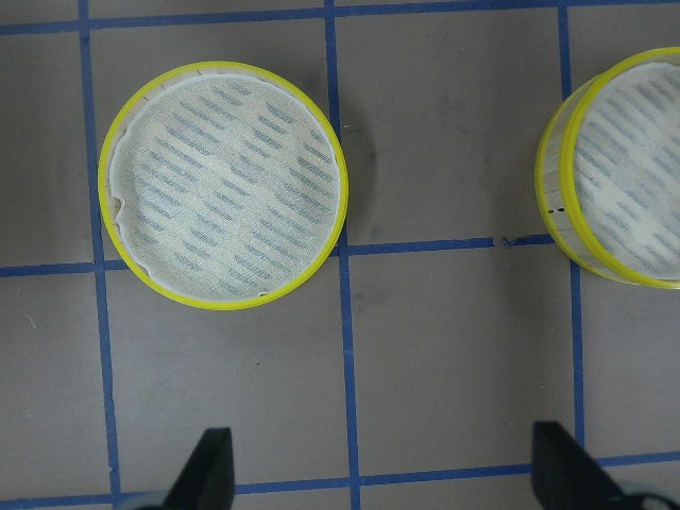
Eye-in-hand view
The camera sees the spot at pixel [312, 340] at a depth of 20 inches.
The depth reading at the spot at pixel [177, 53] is 19 inches.
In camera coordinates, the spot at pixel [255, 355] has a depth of 20 inches.
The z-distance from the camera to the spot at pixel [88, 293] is 19 inches.
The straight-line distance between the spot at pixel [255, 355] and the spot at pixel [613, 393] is 15 inches.
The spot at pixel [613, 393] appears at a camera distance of 20 inches.
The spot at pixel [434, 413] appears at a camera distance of 20 inches.
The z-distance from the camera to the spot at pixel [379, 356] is 20 inches.
